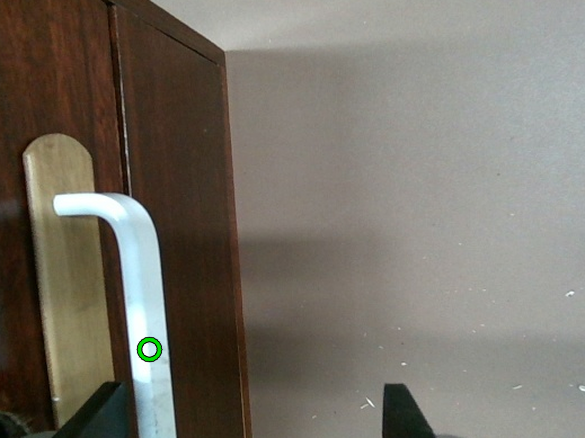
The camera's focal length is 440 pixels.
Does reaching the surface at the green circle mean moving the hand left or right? Left.
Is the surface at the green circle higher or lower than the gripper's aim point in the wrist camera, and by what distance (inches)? 1.1 in up.
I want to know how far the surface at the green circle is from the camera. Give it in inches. Around 5.5 in.
